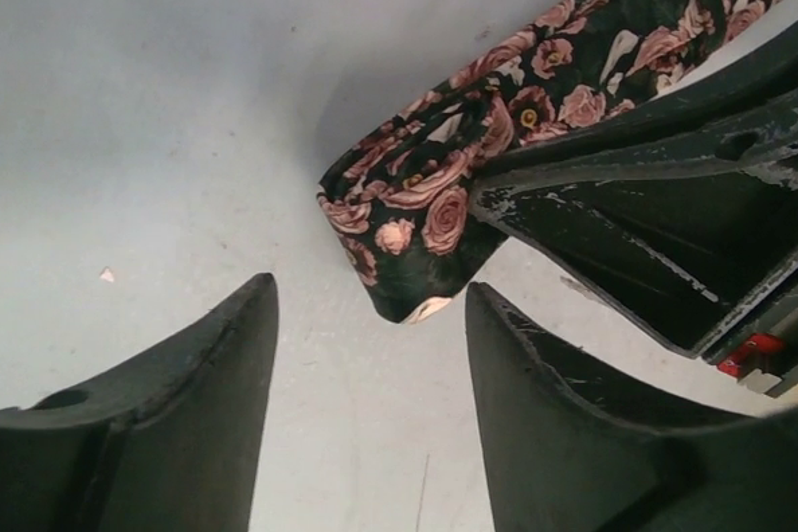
[request] Is the gap between the fingertips and the fabric at pixel (615, 45) smaller than 300 mm?
[reply] yes
